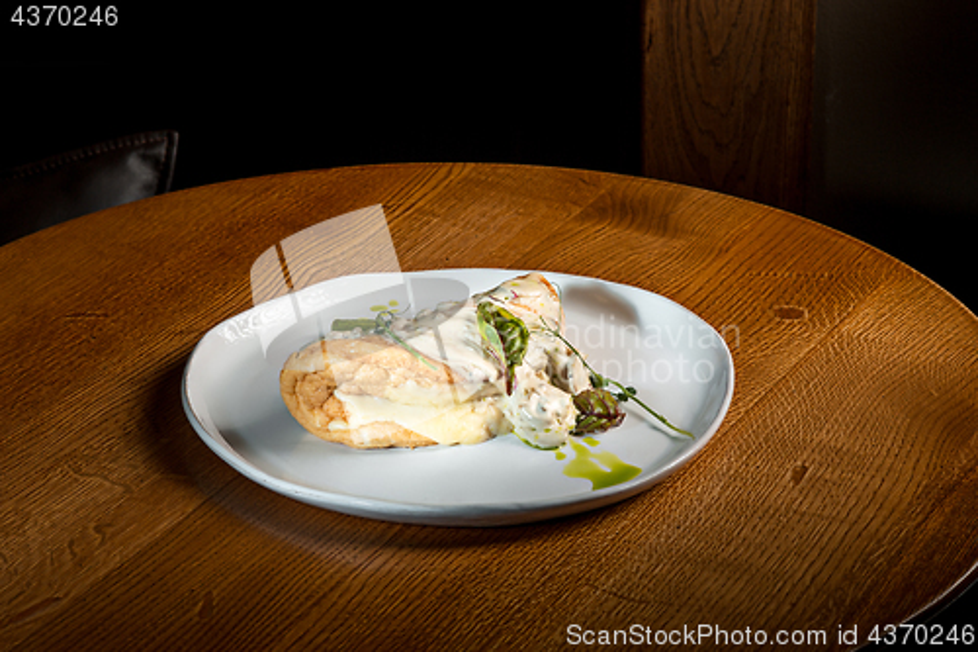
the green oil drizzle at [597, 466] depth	0.664 meters
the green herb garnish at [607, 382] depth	0.719 meters
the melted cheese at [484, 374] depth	0.689 meters
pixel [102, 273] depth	0.881 meters
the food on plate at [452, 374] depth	0.693 meters
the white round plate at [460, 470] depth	0.662 meters
